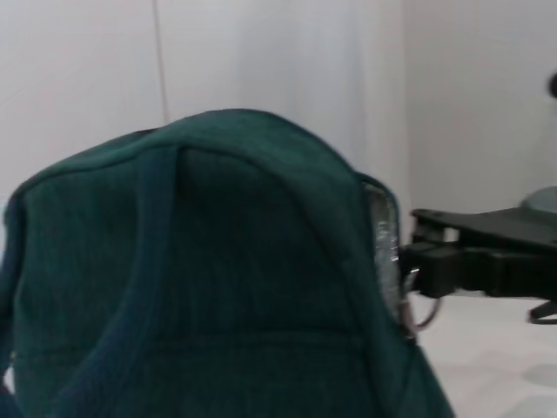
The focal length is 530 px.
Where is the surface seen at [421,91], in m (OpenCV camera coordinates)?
(0.439, -0.356, 1.574)

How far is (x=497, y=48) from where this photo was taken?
148.7 centimetres

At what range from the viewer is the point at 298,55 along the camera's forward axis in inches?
37.72

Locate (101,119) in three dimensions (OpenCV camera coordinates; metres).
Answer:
(-0.177, -0.095, 0.551)

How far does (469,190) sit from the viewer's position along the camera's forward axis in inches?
60.56

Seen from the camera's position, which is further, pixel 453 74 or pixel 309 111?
pixel 453 74

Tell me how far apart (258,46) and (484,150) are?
92.7 centimetres

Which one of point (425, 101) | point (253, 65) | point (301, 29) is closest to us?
point (253, 65)

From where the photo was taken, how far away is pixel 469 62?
4.976ft

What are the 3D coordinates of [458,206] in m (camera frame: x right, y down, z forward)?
(0.540, -0.014, 1.554)

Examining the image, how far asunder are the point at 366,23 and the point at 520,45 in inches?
18.88

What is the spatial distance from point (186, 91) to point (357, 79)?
643mm

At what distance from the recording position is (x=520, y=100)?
1473mm

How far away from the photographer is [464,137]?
60.40 inches

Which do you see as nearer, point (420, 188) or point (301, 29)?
point (301, 29)

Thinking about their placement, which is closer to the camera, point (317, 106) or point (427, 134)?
point (317, 106)

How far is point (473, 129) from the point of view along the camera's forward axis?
152.3 cm

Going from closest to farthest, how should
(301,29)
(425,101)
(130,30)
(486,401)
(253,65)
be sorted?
(486,401)
(130,30)
(253,65)
(301,29)
(425,101)

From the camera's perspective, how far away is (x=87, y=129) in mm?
534

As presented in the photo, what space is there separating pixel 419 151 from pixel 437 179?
97 mm

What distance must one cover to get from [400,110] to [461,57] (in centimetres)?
22.3

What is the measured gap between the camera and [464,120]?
1.531 meters

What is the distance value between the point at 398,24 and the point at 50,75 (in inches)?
48.87
